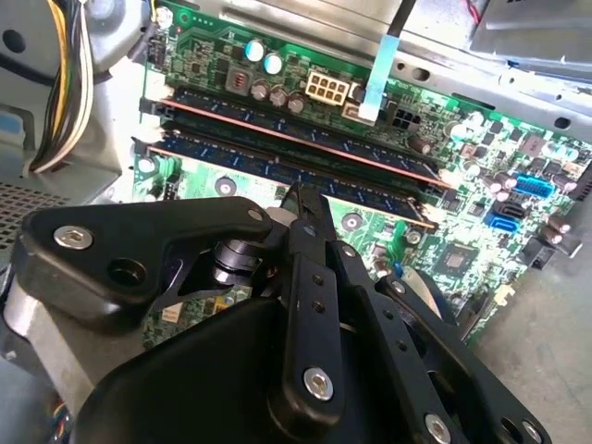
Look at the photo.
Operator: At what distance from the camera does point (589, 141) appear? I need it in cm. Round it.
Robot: It's roughly 20 centimeters from the lens.
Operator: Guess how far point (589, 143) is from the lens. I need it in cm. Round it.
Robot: It's roughly 19 centimeters from the lens.
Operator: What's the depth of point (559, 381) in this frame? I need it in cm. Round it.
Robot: Somewhere near 20 centimeters.
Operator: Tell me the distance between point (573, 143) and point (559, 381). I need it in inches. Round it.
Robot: Roughly 5 inches in a straight line.
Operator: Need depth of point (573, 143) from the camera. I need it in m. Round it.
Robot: It's about 0.19 meters away.
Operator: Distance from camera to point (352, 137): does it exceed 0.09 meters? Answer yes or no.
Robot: yes
